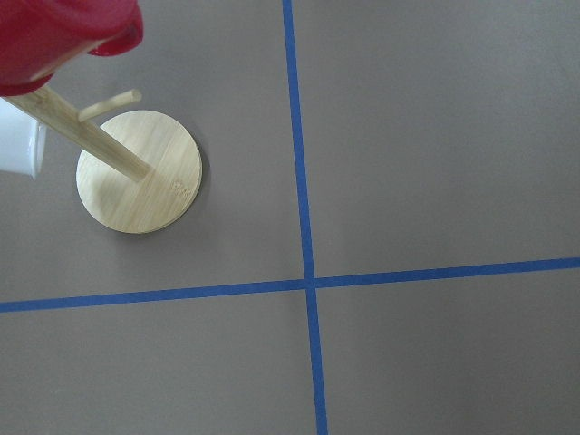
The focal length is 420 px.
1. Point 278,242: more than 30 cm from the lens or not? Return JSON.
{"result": true}
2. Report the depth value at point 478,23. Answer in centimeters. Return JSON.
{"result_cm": 44.5}
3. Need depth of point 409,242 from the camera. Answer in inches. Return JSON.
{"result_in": 16.3}
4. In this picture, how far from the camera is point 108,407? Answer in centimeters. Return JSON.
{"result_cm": 40.3}
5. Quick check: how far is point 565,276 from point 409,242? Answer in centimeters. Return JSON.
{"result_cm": 15.0}
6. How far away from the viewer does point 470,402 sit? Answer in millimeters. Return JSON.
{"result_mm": 389}
